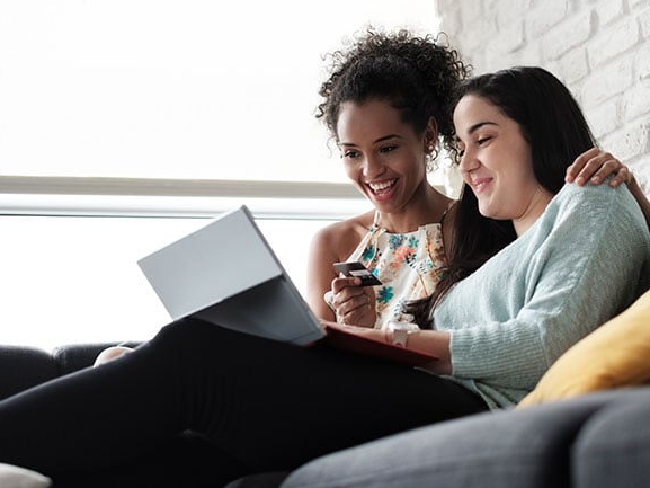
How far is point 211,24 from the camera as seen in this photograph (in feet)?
12.7

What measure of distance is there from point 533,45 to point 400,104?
913 mm

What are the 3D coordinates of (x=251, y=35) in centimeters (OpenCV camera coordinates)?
(-25, -71, 389)

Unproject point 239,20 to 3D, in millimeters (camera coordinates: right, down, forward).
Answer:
(-293, -763, 3889)

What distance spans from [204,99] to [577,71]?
4.13ft

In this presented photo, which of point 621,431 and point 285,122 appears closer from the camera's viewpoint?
point 621,431

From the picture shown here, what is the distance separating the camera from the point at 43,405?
1.60m

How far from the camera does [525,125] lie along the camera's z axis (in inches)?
86.7

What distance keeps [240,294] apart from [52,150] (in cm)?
208

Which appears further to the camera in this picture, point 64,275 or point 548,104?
point 64,275

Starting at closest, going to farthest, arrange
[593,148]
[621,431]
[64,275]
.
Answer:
1. [621,431]
2. [593,148]
3. [64,275]

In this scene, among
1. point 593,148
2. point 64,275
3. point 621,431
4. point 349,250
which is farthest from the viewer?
point 64,275

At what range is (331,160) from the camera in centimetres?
389

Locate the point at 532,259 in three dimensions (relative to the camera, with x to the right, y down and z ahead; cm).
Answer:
(36, 3, 198)

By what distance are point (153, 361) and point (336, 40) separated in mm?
2475

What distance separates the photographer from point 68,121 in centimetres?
368

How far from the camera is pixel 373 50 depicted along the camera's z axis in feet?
9.54

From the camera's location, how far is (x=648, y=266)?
1.93 metres

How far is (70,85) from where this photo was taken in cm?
370

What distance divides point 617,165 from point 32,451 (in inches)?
43.3

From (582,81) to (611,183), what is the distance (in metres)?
1.33

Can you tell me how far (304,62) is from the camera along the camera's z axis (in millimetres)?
3899

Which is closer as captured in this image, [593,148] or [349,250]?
[593,148]
